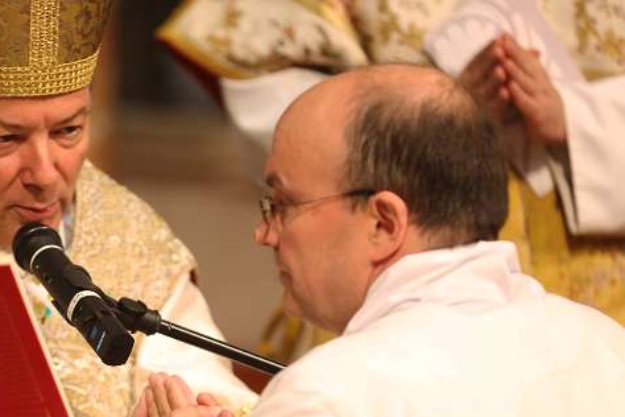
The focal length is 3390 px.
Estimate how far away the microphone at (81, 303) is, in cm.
569.9
